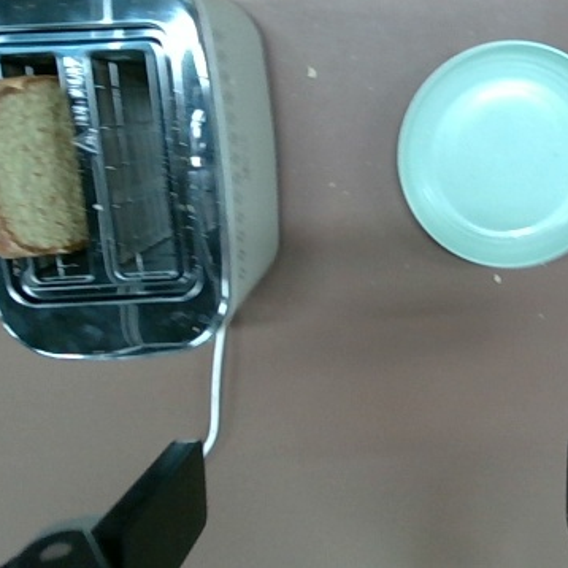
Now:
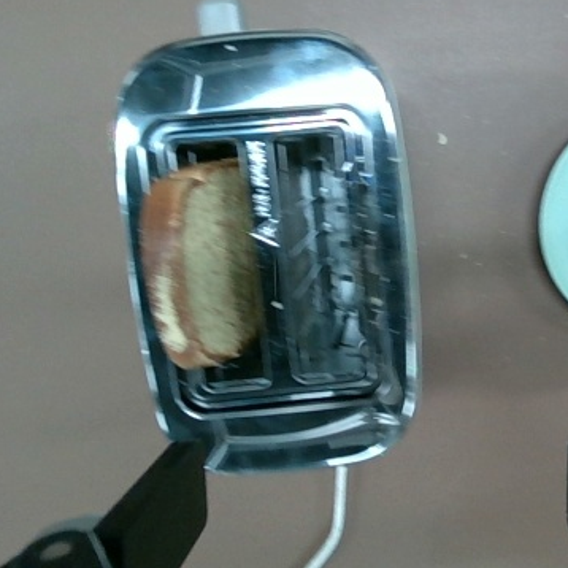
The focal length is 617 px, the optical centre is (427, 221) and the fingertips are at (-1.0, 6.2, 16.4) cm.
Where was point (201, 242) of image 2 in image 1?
[18, 145]
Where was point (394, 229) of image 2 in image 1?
[206, 143]
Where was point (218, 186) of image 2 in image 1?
[43, 96]
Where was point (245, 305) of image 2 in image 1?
[77, 208]
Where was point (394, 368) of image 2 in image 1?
[210, 270]
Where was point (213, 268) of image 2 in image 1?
[34, 170]
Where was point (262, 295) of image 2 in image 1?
[84, 198]
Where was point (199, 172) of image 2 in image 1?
[20, 81]
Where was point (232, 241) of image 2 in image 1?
[61, 148]
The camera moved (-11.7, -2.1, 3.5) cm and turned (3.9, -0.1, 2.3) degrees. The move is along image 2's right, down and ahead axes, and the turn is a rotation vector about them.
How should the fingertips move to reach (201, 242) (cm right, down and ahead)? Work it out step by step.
Match in image 1: (18, 145)
Lens distortion: small
With the camera's turn undone = (18, 145) rotated by (-3.9, 0.1, -2.3) degrees = (20, 204)
Shift in x = 20 - 201 = -181 px
Pixels from centre = 20 - 427 = -407 px
Depth = (focal length * move right - pixels from centre * move ahead) / shift = (617 * (-11.7) - (-407) * 3.5) / (-181) = (-7218.9 - (-1424.5)) / (-181) = -5794.4 / (-181) = 32.0 cm
Right of the camera = (x - centre x) * depth / focal length = (201 - 427) * 32.0 / 617 = -11.7 cm
Down from the camera = (y - centre y) * depth / focal length = (242 - 221) * 32.0 / 617 = 1.1 cm
From the fingertips = (right, down, depth) - fingertips = (-11.7, 1.1, 32.0) - (-1.0, 6.2, 16.4) = (-10.7, -5.1, 15.6) cm
Is that point where the fingertips would close? no
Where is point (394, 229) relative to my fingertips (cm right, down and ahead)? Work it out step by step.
Match in image 1: (206, 143)
Lens distortion: small
With the camera's turn undone = (206, 143) rotated by (-3.9, 0.1, -2.3) degrees = (206, 194)
Shift in x = 206 - 394 = -188 px
Pixels from centre = 206 - 427 = -221 px
Depth = (focal length * move right - pixels from centre * move ahead) / shift = (617 * (-11.7) - (-221) * 3.5) / (-188) = (-7218.9 - (-773.5)) / (-188) = -6445.4 / (-188) = 34.3 cm
Right of the camera = (x - centre x) * depth / focal length = (394 - 427) * 34.3 / 617 = -1.8 cm
Down from the camera = (y - centre y) * depth / focal length = (229 - 221) * 34.3 / 617 = 0.4 cm
From the fingertips = (right, down, depth) - fingertips = (-1.8, 0.4, 34.3) - (-1.0, 6.2, 16.4) = (-0.8, -5.8, 17.9) cm
Is that point where the fingertips would close? no
